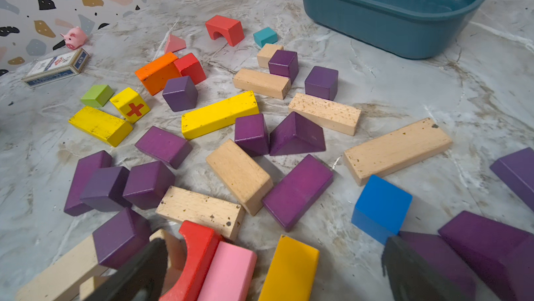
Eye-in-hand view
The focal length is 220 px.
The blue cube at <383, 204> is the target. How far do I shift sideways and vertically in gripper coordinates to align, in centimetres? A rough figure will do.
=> 7 to the right, 3 down
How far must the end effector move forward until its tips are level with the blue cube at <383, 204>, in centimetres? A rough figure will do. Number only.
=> 5
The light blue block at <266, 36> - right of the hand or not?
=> No.
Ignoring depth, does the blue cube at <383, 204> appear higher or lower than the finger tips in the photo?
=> Higher.
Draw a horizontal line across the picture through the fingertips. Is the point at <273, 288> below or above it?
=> Below.
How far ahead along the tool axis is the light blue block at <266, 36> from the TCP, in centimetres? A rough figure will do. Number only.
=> 31
